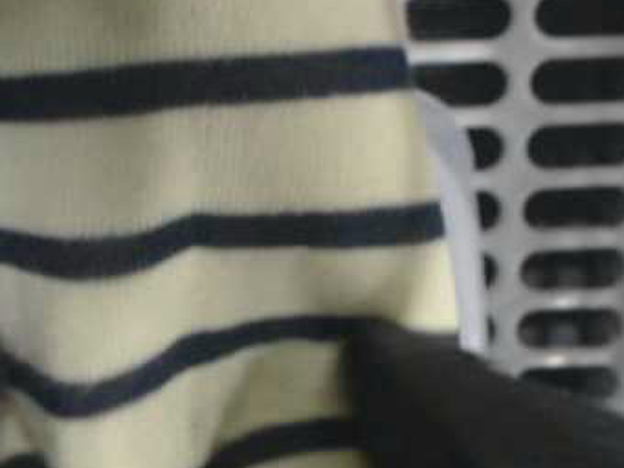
Range to the surface at (254, 33)? I need it in cm. Number only.
13.4
So how far away from us is the surface at (248, 169) in this picture? I need it in cm. Number only.
13.9
Could you estimate how far the surface at (241, 153) is from the camera? I need it in cm. Number only.
13.8
Does the striped toe cover @ (55, 156) sit beyond the 9.8cm mark from the camera? (Y/N)
Y
In this picture, how far from the camera is the surface at (30, 197)? I need it in cm. Number only.
13.9
Guess how far the surface at (125, 149) is from the lens. I need it in cm. Number only.
13.5
camera to the surface at (103, 314) distance pls
I need it in cm. Number only.
14.0
